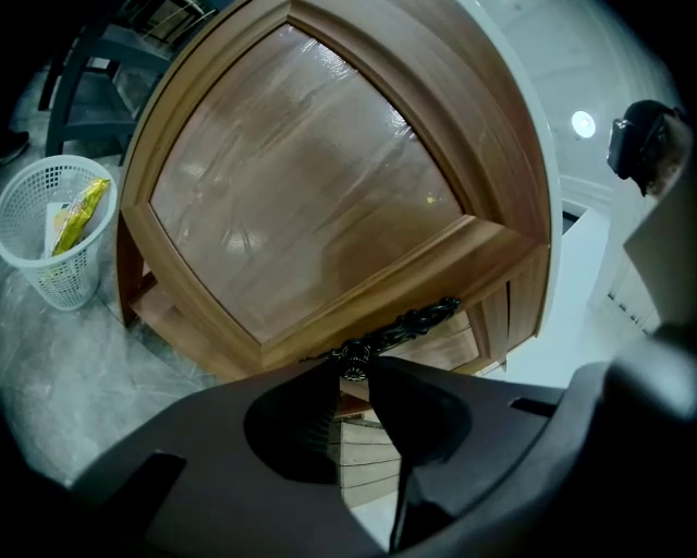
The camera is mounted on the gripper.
**Question:** I'm wondering how far the point at (286, 146) is from the point at (491, 313). Give it in mm.
**Answer:** 251

**Question:** I'm wondering how far the point at (313, 240) is from the point at (407, 141). Give it in mm.
**Answer:** 91

**Question:** I'm wondering how far the point at (293, 327) is from the point at (252, 209). Give it in mm.
**Answer:** 116

**Question:** Which object, the point at (313, 240) or the point at (286, 146), has more distance to the camera?
**Answer:** point at (313, 240)

**Question:** Of the point at (293, 327) and the point at (407, 141), which sits deeper in the scene?
**Answer:** point at (293, 327)

**Question:** What is the distance between the camera and the point at (400, 219) in mm?
**Answer:** 108

